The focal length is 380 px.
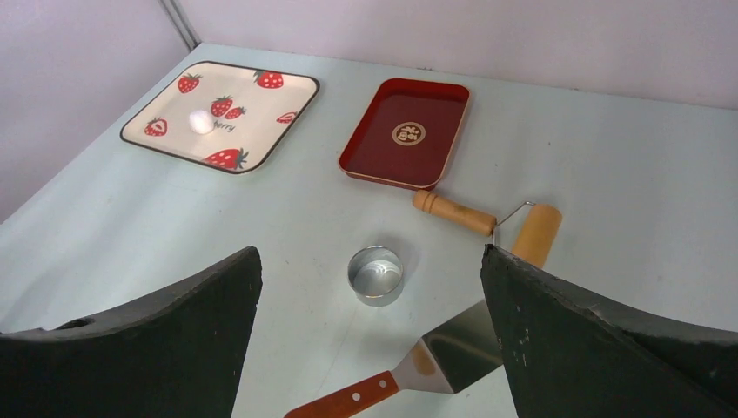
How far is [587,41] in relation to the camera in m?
0.579

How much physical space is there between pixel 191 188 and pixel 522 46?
612mm

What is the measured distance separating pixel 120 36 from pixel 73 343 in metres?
0.995

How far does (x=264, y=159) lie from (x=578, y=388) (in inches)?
24.34

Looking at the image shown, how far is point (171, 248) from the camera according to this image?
57.0 centimetres

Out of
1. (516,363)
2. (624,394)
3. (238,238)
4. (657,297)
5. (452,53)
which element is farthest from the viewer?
(452,53)

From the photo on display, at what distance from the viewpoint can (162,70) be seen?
922 mm

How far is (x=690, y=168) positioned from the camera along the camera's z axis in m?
0.506

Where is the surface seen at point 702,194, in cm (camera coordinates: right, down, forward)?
(43.1, -2.1, 48.2)

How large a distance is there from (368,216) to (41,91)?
697 millimetres

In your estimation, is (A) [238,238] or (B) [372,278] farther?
(A) [238,238]

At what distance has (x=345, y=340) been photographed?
0.448m

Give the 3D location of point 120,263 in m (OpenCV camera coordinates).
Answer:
(-0.387, 0.081, 0.570)

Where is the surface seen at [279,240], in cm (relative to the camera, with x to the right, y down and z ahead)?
(-13.4, 4.4, 54.6)

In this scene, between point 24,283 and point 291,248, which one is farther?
point 24,283

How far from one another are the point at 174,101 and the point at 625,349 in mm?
903

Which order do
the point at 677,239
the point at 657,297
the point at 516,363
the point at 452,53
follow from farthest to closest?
the point at 452,53, the point at 677,239, the point at 657,297, the point at 516,363

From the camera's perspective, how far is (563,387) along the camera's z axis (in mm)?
89

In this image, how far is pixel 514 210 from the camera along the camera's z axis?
51.4 centimetres

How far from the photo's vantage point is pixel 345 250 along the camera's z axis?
0.520 meters

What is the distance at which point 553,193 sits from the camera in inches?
20.40

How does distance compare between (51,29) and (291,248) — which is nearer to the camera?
(291,248)

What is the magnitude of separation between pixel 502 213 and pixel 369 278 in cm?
20.2
